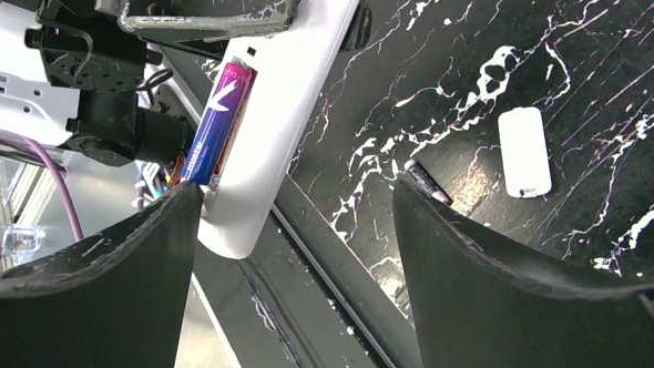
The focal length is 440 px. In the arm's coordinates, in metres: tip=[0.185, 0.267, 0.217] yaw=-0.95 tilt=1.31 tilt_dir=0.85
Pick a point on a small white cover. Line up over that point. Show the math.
Small white cover: pixel (524, 152)
Going straight down, the gripper lands at: (298, 192)
Error right in the picture ≈ 0.030 m
Error up in the picture ≈ 0.056 m
Picture right, in the arm's axes = (cos(yaw), sin(yaw)) = (cos(-0.95), sin(-0.95)) = (0.582, -0.813)
Picture up, in the arm's axes = (-sin(yaw), cos(yaw)) = (0.813, 0.582)
Move = error right * picture right + error up * picture up = 0.030 * (0.582, -0.813) + 0.056 * (0.813, 0.582) = (0.063, 0.008) m
New position = tip + move = (0.185, 0.267) + (0.063, 0.008) = (0.248, 0.275) m
Length of the move = sqrt(0.063^2 + 0.008^2) = 0.064 m
Lined up to begin with (within 0.02 m)? 0.064 >= 0.02, so no
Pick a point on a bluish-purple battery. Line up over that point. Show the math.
Bluish-purple battery: pixel (216, 122)
Going straight down, the gripper lands at: (298, 192)
Error right in the picture ≈ -0.012 m
Error up in the picture ≈ 0.021 m
Picture right, in the arm's axes = (cos(yaw), sin(yaw)) = (cos(-0.95), sin(-0.95)) = (0.582, -0.813)
Picture up, in the arm's axes = (-sin(yaw), cos(yaw)) = (0.813, 0.582)
Move = error right * picture right + error up * picture up = -0.012 * (0.582, -0.813) + 0.021 * (0.813, 0.582) = (0.010, 0.022) m
New position = tip + move = (0.185, 0.267) + (0.010, 0.022) = (0.195, 0.289) m
Length of the move = sqrt(0.010^2 + 0.022^2) = 0.024 m
Lined up to begin with (within 0.02 m)? 0.024 >= 0.02, so no
